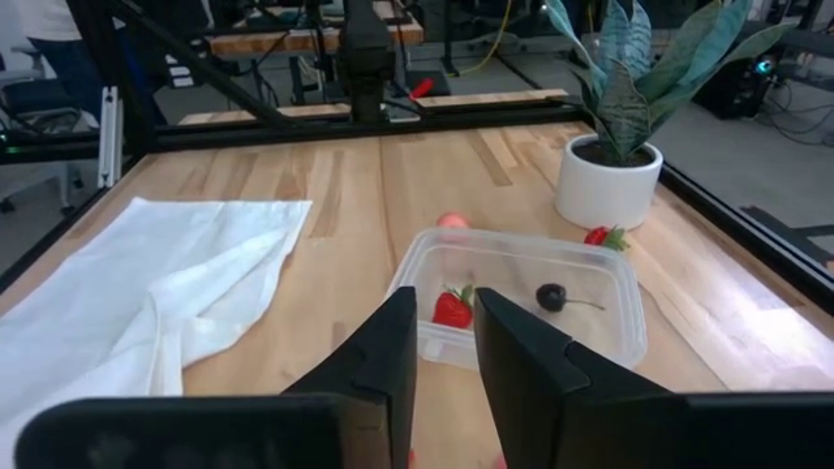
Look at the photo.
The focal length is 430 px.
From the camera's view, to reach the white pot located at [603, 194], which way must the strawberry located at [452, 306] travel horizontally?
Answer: Right
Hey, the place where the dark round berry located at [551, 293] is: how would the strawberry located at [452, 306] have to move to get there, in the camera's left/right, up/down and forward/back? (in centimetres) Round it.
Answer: 8 centimeters to the right; 1 centimeter up; 2 centimeters forward
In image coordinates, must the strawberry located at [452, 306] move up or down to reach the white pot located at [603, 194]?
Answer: Up
